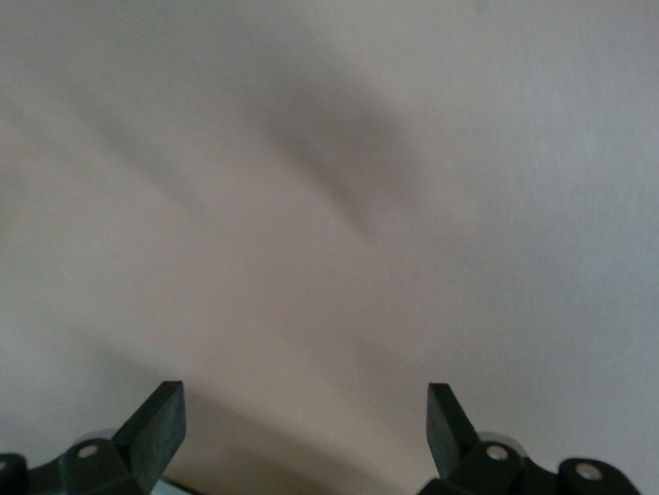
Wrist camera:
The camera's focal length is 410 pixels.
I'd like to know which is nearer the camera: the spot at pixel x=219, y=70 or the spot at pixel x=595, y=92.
the spot at pixel x=595, y=92
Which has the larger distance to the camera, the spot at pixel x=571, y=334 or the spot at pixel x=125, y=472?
the spot at pixel x=571, y=334
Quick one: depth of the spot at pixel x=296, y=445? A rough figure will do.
33 centimeters
